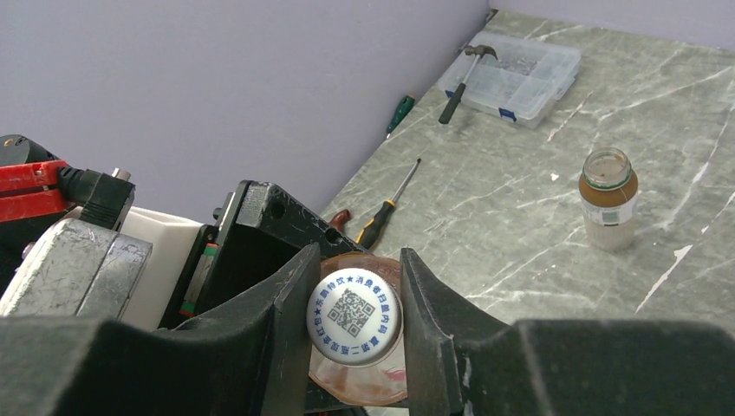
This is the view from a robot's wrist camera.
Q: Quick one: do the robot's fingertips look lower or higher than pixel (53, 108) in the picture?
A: lower
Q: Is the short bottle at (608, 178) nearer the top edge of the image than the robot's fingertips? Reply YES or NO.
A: YES
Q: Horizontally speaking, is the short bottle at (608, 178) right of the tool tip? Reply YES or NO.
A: YES
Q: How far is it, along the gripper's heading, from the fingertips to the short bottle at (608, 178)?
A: 6.7 inches
